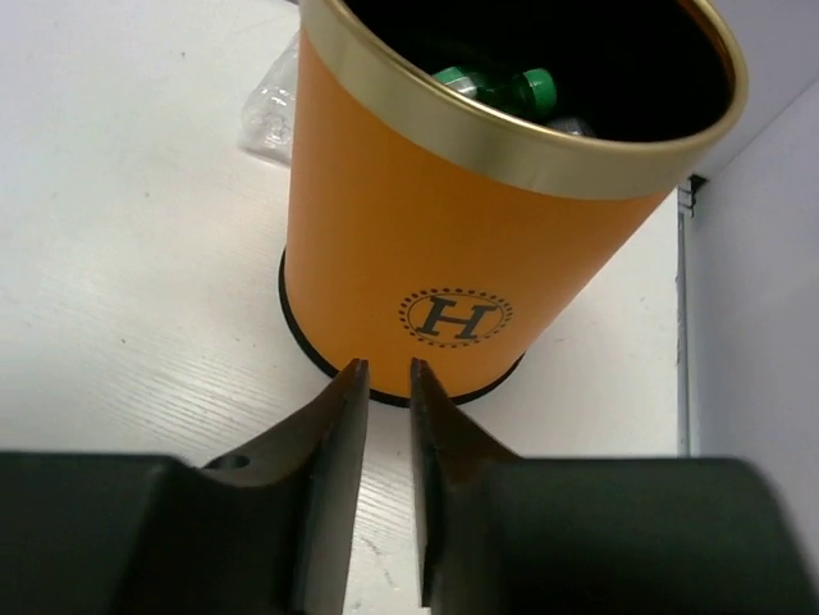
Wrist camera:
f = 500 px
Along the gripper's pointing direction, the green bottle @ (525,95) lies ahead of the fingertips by nine inches.
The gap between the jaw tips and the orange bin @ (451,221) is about four inches.
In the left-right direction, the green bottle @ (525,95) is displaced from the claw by three inches to the right.
